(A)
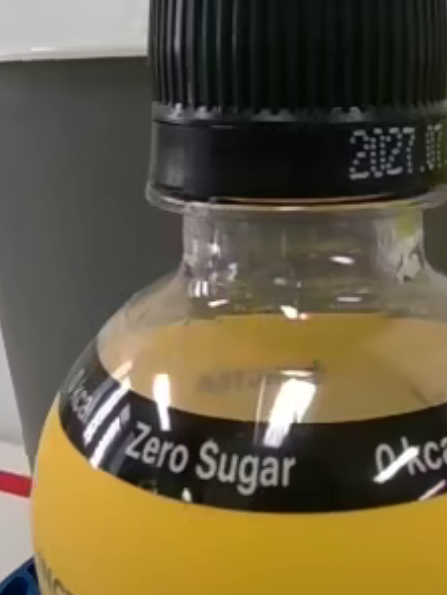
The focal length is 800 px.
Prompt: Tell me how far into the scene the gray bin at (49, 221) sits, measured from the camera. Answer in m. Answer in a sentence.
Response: The gray bin at (49, 221) is at a depth of 0.22 meters.

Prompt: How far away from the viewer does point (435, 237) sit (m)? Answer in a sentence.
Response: The camera is separated from point (435, 237) by 0.21 meters.

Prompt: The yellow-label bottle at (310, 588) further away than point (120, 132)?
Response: no

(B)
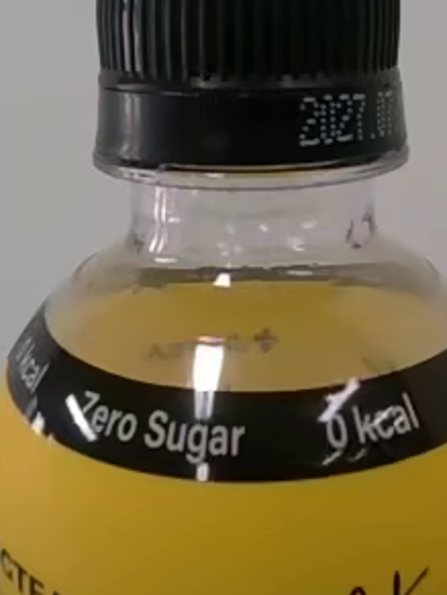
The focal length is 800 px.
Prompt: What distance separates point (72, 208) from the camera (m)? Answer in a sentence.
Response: Seen from the camera, point (72, 208) lies at a depth of 0.28 meters.

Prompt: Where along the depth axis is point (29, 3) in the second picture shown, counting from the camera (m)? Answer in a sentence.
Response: Point (29, 3) in the second picture shown has a depth from the camera of 0.26 meters.

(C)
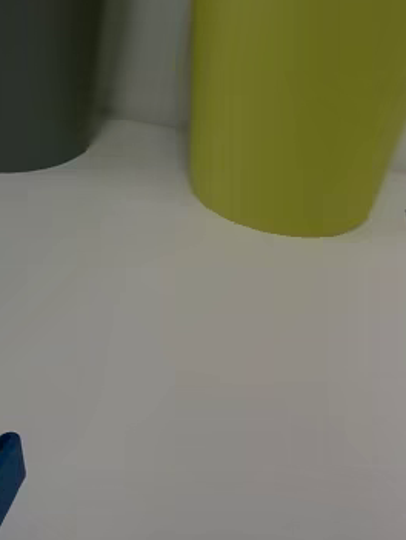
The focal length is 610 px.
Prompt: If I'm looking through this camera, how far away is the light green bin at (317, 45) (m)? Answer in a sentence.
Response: The camera is separated from the light green bin at (317, 45) by 0.37 meters.

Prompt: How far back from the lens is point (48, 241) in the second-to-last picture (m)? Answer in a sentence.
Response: The image puts point (48, 241) in the second-to-last picture at a depth of 0.28 meters.

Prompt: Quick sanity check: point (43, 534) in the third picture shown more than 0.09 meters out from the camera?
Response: yes

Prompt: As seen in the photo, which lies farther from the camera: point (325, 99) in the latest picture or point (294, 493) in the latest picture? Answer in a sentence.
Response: Ranking point (325, 99) in the latest picture and point (294, 493) in the latest picture by depth, the farther comes out as point (325, 99) in the latest picture.

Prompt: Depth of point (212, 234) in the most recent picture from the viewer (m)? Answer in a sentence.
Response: Looking through the camera, point (212, 234) in the most recent picture is about 0.44 meters away.

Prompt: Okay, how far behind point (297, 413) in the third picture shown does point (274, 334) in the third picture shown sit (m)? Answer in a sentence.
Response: The depth gap between point (297, 413) in the third picture shown and the farther point (274, 334) in the third picture shown is 0.05 meters.

